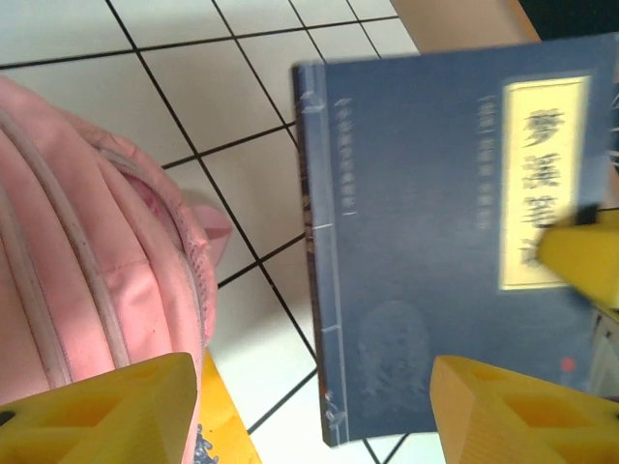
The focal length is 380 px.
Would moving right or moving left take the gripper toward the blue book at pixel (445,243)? Right.
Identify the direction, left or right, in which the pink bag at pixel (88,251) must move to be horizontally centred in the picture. Right.
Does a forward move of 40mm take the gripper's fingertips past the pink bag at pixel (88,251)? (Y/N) N.
